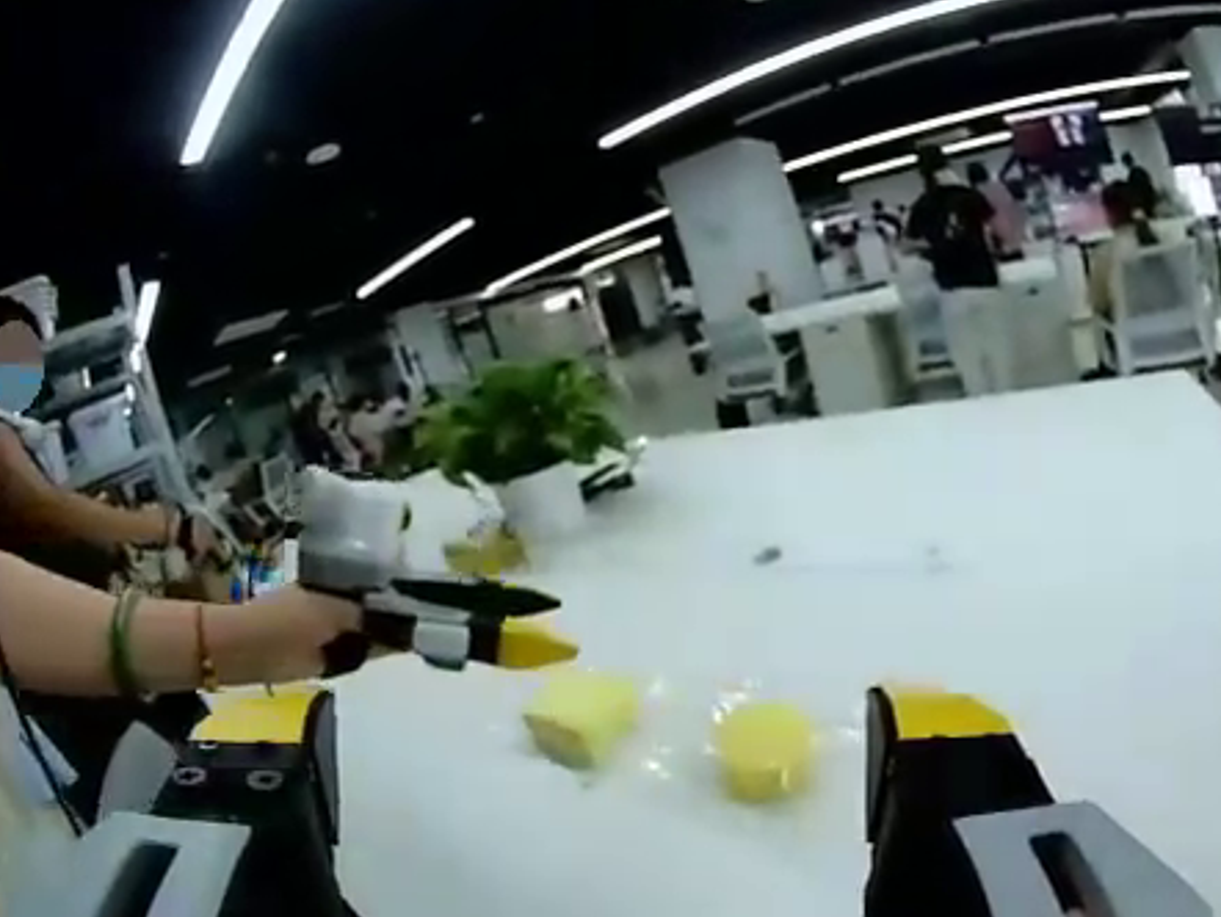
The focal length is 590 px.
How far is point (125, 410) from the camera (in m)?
1.918
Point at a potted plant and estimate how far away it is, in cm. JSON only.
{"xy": [517, 435], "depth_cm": 93.1}
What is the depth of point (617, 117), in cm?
402.4
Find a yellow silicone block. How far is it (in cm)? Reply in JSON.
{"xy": [763, 738], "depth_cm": 35.6}
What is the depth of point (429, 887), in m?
0.325
